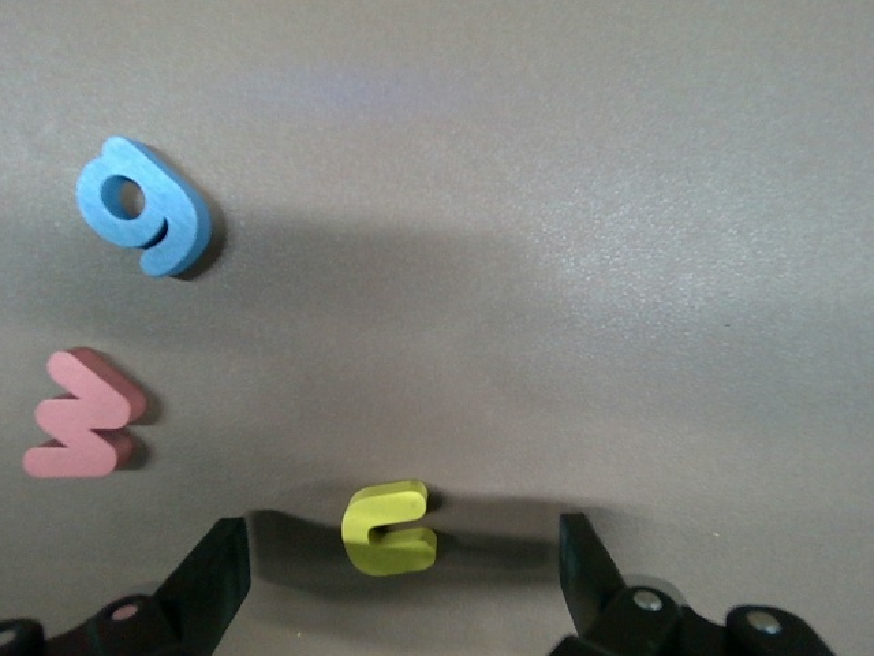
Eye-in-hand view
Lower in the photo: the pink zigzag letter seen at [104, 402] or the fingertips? the fingertips
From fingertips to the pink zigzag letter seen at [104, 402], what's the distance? 9.1 cm
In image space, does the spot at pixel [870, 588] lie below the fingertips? yes
